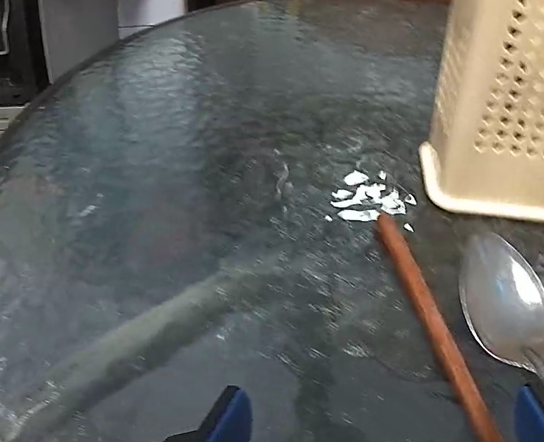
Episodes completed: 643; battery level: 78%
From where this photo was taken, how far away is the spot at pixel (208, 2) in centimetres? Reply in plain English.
The estimated depth of the spot at pixel (208, 2) from the camera is 83.4 centimetres.
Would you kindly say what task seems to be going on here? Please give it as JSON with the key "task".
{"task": "possibly sweeping or gathering small white flakes with a thin brown stick"}
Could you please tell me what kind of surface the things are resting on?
A dark, textured glass-like tabletop
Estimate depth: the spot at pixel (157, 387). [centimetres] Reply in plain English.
The spot at pixel (157, 387) appears at a camera distance of 15.0 centimetres.
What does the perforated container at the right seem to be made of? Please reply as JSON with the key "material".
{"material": "plastic"}
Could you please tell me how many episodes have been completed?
643 episodes have been completed.
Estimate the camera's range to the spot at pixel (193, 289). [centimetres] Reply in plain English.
The depth at the spot at pixel (193, 289) is 18.5 centimetres.
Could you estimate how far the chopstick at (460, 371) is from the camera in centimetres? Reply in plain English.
The distance between the lens and the chopstick at (460, 371) is 13.8 centimetres.
